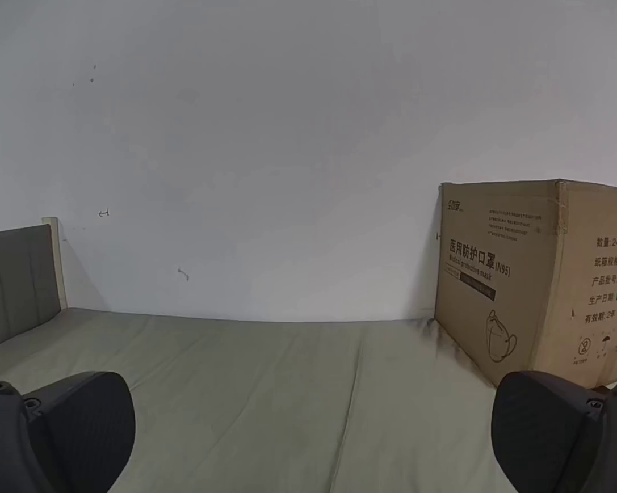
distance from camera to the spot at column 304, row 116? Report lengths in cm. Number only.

104.6

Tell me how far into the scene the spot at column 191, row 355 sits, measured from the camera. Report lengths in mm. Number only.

850

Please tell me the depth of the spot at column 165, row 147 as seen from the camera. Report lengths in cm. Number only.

105.5

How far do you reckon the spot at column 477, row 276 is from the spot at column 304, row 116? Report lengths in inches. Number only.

29.7

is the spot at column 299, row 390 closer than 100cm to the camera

yes

